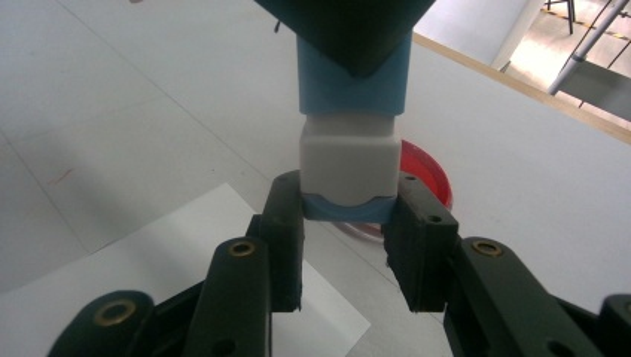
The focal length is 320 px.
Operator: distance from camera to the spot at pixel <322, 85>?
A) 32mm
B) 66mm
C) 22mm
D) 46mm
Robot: B
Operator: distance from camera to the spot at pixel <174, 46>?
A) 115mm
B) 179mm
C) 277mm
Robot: C
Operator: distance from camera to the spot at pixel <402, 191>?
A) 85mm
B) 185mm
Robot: A
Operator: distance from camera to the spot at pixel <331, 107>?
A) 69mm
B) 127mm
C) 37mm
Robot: A
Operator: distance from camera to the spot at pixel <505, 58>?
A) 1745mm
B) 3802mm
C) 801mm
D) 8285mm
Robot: A
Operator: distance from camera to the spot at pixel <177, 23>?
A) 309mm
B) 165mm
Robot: A
